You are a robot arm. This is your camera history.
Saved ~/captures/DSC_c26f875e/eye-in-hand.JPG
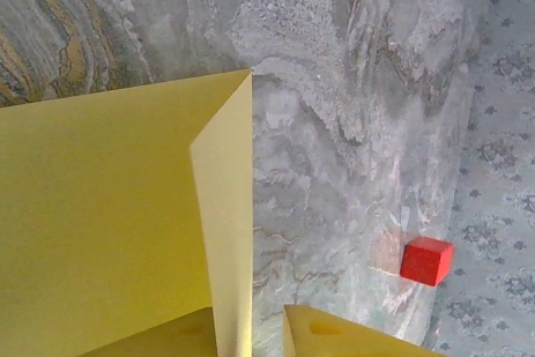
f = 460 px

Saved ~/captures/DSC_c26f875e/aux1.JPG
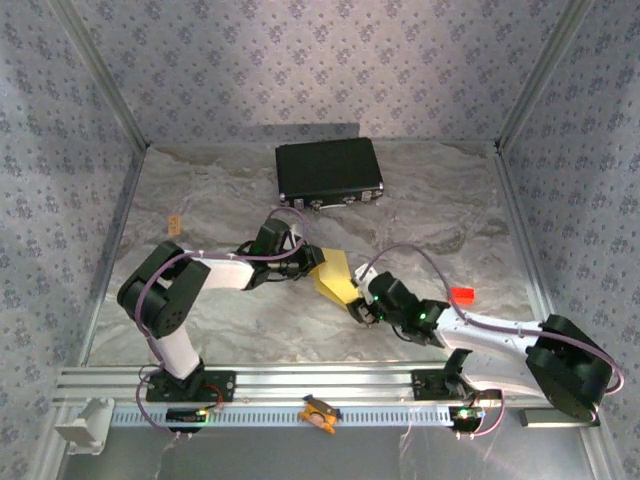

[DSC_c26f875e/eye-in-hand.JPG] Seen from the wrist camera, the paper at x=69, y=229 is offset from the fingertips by 4.2 centimeters to the left.
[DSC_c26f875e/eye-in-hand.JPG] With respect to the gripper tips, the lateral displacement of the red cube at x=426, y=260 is 14.7 centimeters to the right.
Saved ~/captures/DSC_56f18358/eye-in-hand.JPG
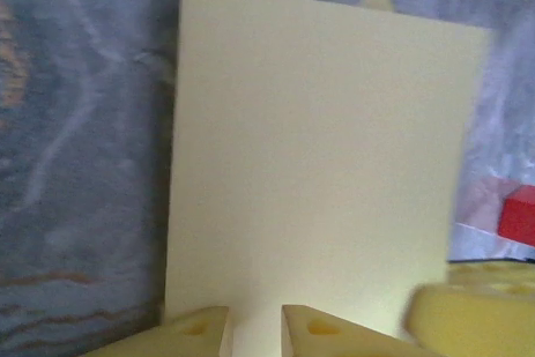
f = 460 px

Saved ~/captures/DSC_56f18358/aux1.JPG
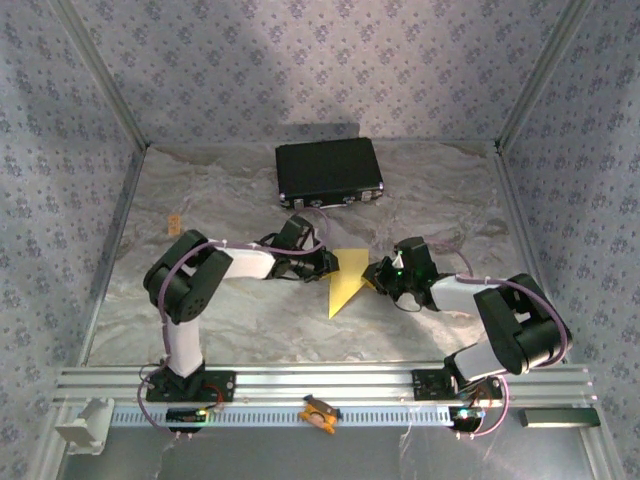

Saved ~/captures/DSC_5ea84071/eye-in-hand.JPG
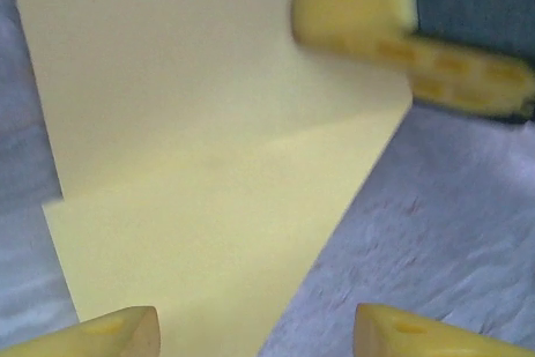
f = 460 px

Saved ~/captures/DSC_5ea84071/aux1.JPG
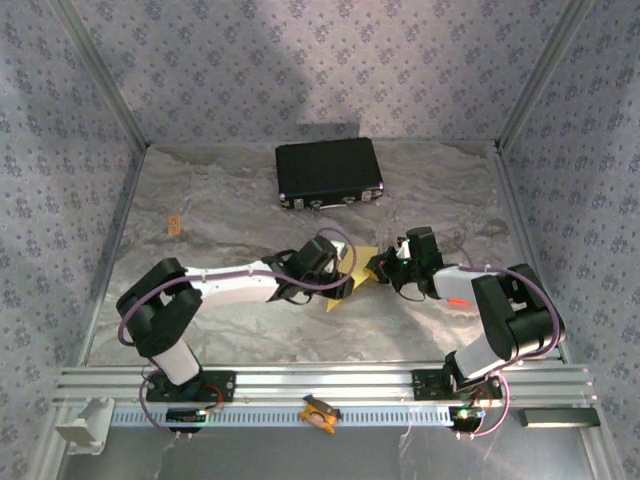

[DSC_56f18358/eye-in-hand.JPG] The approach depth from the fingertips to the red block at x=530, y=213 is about 19.8 centimeters.
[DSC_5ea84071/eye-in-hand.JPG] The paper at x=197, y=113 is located 6.4 centimeters from the end effector's fingertips.
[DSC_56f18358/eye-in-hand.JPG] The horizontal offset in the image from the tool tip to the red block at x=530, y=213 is 19.2 centimeters to the right.
